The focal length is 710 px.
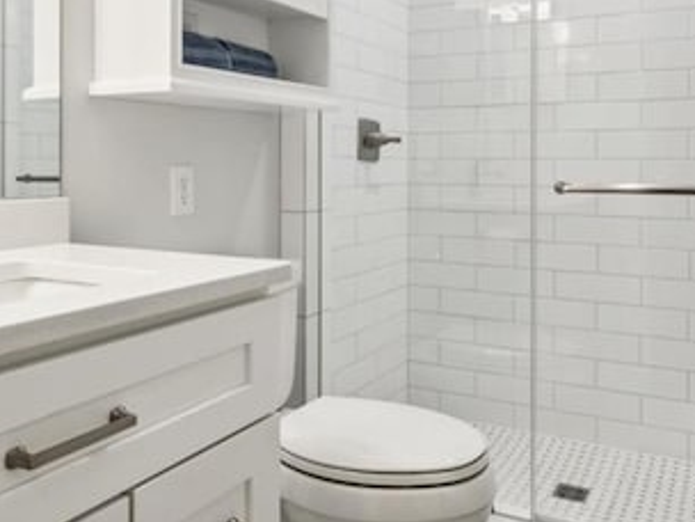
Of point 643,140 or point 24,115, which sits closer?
point 24,115

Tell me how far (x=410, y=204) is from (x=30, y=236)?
1429 millimetres

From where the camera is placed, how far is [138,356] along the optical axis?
0.83 meters

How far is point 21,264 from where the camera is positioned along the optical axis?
117 cm

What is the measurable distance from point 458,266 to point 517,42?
0.80 m

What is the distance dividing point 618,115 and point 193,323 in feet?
5.92

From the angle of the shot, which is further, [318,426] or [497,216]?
[497,216]

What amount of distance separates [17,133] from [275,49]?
0.77 metres

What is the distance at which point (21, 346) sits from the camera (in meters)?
0.71

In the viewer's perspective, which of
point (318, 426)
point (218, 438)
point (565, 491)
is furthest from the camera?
point (565, 491)

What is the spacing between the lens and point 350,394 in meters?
2.36

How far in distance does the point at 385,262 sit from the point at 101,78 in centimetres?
128

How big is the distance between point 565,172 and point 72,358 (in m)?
1.89

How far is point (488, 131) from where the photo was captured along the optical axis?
7.79 feet

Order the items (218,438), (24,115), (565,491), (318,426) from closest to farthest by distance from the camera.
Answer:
(218,438), (24,115), (318,426), (565,491)

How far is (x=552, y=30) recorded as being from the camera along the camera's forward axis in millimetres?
2268

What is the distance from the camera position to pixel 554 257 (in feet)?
7.83

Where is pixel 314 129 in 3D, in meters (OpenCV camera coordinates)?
(-0.09, -0.39, 2.03)

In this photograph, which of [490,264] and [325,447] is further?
[490,264]

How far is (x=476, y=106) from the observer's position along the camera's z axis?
2.38 m

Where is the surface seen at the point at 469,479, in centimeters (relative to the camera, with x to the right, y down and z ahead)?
(25, 42, 144)

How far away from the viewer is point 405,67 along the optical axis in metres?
2.50

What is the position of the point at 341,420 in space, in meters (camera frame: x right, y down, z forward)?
(-0.01, 0.35, 1.64)
